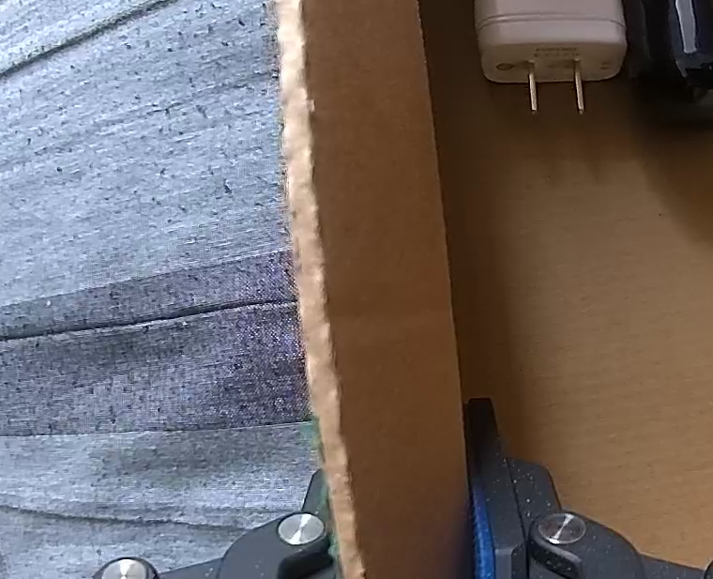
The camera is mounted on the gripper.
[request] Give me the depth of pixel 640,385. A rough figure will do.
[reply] Around 0.15m.
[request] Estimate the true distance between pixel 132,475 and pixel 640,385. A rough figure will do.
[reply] Around 0.17m.
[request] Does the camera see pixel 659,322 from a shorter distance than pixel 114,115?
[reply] Yes.
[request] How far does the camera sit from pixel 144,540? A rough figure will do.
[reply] Around 0.19m.
